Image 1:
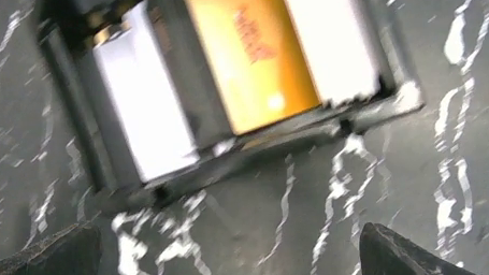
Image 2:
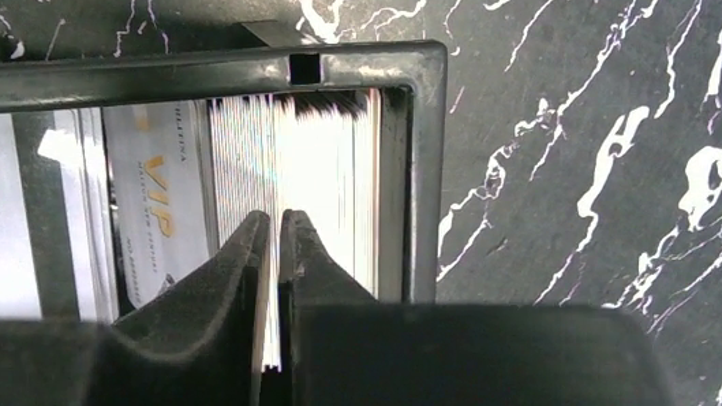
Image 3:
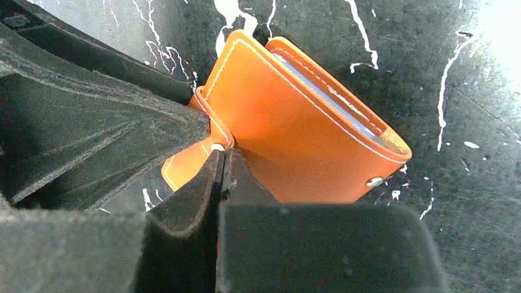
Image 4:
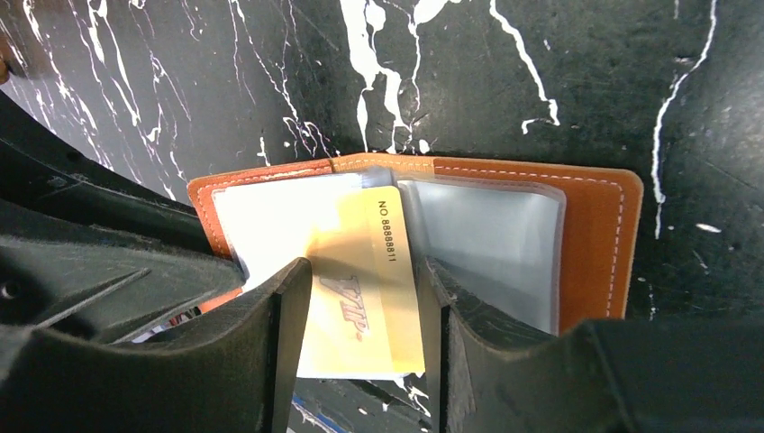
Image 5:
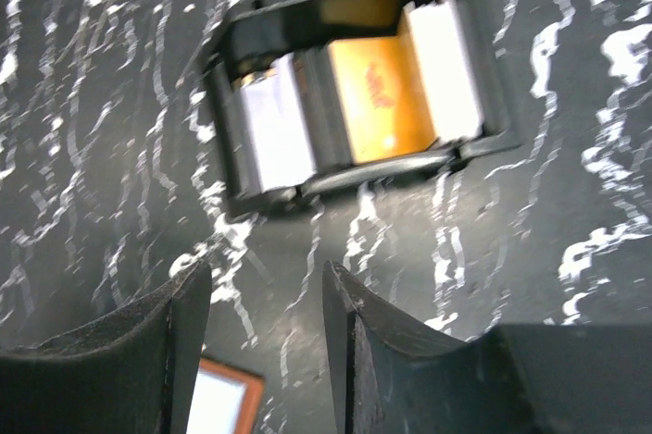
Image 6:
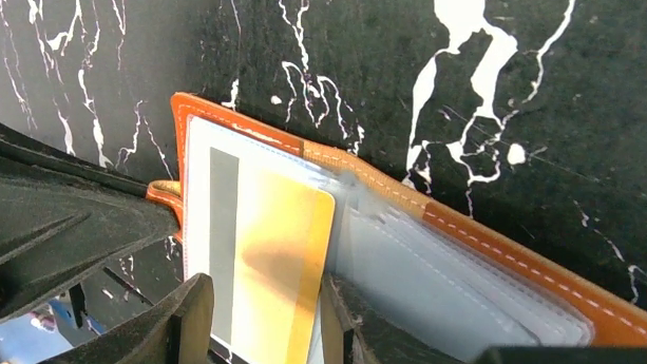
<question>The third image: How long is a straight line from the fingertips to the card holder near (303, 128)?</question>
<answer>3.8 cm.</answer>
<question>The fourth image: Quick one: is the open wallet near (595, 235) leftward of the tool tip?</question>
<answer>No.</answer>
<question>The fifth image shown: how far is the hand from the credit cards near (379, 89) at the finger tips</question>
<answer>18.5 cm.</answer>
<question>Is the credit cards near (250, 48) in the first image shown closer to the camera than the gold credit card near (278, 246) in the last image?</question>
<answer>No.</answer>
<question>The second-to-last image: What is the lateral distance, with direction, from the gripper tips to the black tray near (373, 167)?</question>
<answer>Right 5.9 cm.</answer>
